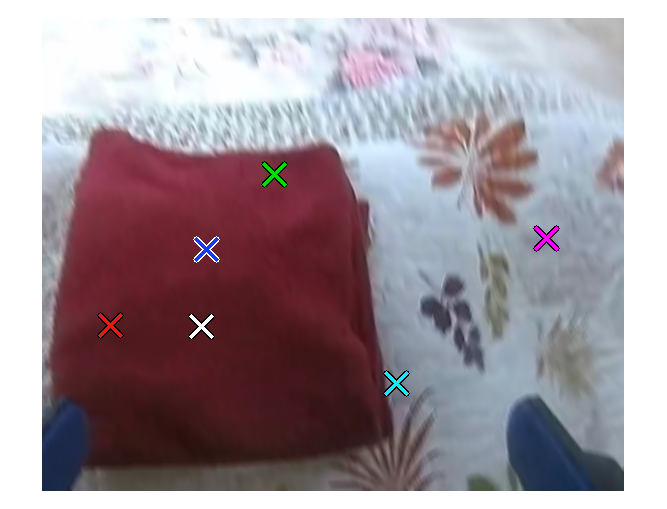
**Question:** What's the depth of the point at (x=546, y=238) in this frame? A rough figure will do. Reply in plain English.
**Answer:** 55 centimeters, roughly.

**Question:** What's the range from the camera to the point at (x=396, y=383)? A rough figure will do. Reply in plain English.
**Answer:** Estimated at 40 centimeters.

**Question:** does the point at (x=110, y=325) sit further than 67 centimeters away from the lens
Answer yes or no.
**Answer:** no

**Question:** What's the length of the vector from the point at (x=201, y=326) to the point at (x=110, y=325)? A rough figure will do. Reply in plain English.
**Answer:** Estimated: 7 centimeters.

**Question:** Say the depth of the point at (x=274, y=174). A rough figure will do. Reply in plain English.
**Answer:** That's 41 centimeters.

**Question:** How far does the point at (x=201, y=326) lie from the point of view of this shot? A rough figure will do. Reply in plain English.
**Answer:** Its depth is about 33 centimeters.

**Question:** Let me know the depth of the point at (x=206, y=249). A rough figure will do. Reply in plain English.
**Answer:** I'd say 36 centimeters.

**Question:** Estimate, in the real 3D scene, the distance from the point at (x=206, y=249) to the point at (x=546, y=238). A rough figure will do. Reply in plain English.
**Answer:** Looks like 38 centimeters.

